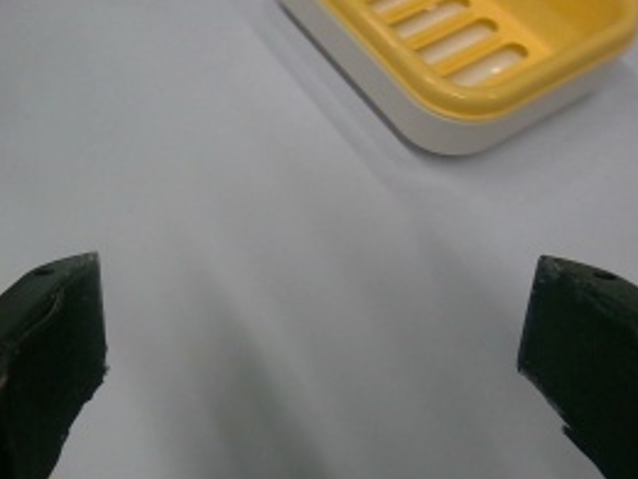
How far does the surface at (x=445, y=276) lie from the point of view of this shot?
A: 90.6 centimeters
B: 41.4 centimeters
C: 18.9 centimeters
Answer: C
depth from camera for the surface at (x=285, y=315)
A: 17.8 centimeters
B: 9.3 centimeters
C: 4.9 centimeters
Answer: A
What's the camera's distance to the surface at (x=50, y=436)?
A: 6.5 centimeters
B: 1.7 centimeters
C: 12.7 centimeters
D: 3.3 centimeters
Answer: A
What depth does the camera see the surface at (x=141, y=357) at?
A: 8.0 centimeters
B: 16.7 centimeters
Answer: B
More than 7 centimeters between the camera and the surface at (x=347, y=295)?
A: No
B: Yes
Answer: B
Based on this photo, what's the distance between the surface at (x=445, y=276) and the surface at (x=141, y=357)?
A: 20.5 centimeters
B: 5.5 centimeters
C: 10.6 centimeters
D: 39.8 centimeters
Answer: C
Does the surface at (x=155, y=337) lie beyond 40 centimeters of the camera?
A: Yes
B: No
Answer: B
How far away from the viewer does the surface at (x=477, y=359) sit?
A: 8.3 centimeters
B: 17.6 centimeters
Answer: B
